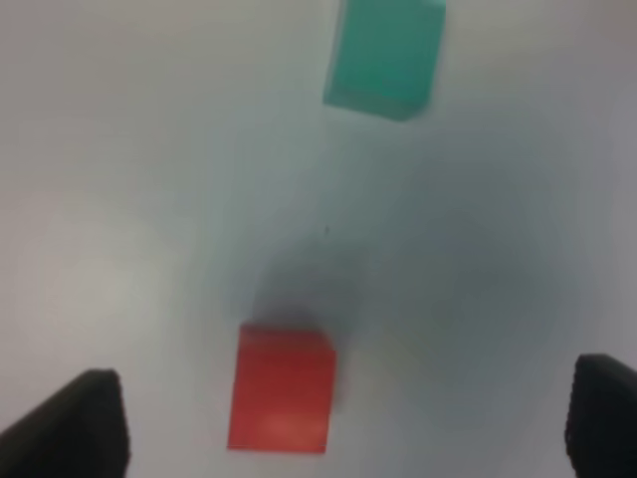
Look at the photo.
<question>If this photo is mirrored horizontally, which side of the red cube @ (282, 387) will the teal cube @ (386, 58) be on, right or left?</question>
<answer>left</answer>
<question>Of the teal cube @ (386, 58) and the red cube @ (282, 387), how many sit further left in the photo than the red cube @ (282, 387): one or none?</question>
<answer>none</answer>
